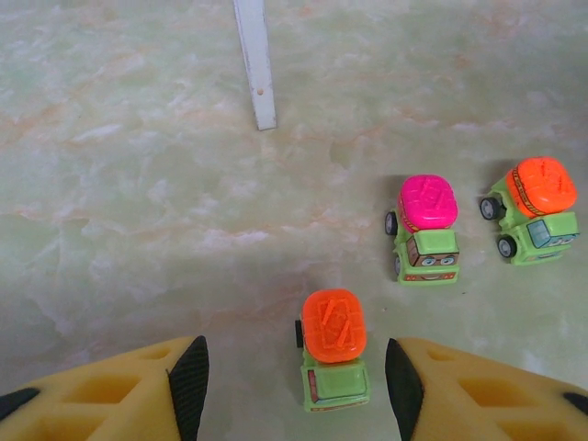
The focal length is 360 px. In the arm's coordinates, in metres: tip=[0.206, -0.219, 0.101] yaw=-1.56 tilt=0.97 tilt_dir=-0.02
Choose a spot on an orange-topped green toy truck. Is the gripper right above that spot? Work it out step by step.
Orange-topped green toy truck: at (333, 349)
Where the gripper would land: (291, 361)
Gap right in the image ≈ 0.016 m
Gap up in the image ≈ 0.002 m
Image right, in the arm's axes = (cos(yaw), sin(yaw)) = (cos(-1.56), sin(-1.56)) = (0.011, -1.000)
Image up, in the arm's axes = (-sin(yaw), cos(yaw)) = (1.000, 0.011)
Move = gap right × image right + gap up × image up = 0.016 × (0.011, -1.000) + 0.002 × (1.000, 0.011) = (0.002, -0.016) m
Goal = tip + move = (0.206, -0.219) + (0.002, -0.016) = (0.208, -0.235) m
Distance to move = √(0.002² + (-0.016)²) = 0.016 m
Lined up (within 0.02 m)? 0.016 < 0.02, so yes
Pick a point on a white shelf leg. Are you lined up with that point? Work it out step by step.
White shelf leg: at (254, 64)
Where the gripper would land: (291, 361)
Gap right in the image ≈ -0.022 m
Gap up in the image ≈ 0.133 m
Image right, in the arm's axes = (cos(yaw), sin(yaw)) = (cos(-1.56), sin(-1.56)) = (0.011, -1.000)
Image up, in the arm's axes = (-sin(yaw), cos(yaw)) = (1.000, 0.011)
Move = gap right × image right + gap up × image up = -0.022 × (0.011, -1.000) + 0.133 × (1.000, 0.011) = (0.133, 0.023) m
Goal = tip + move = (0.206, -0.219) + (0.133, 0.023) = (0.339, -0.196) m
Distance to move = √(0.133² + 0.023²) = 0.135 m
Lined up (within 0.02 m)? 0.135 ≥ 0.02, so no
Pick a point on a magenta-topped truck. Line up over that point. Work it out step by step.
Magenta-topped truck: at (427, 225)
Where the gripper would land: (291, 361)
Gap right in the image ≈ 0.063 m
Gap up in the image ≈ 0.057 m
Image right, in the arm's axes = (cos(yaw), sin(yaw)) = (cos(-1.56), sin(-1.56)) = (0.011, -1.000)
Image up, in the arm's axes = (-sin(yaw), cos(yaw)) = (1.000, 0.011)
Move = gap right × image right + gap up × image up = 0.063 × (0.011, -1.000) + 0.057 × (1.000, 0.011) = (0.058, -0.062) m
Goal = tip + move = (0.206, -0.219) + (0.058, -0.062) = (0.264, -0.281) m
Distance to move = √(0.058² + (-0.062)²) = 0.085 m
Lined up before the move (within 0.02 m)? 0.085 ≥ 0.02, so no
